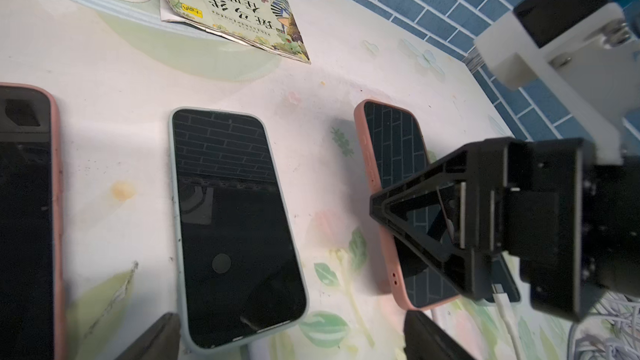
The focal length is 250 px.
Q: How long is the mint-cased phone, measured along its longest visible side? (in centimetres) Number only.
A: 14.6
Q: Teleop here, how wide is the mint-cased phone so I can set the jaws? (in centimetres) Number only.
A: 7.3
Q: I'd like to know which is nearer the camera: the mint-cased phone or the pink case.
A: mint-cased phone
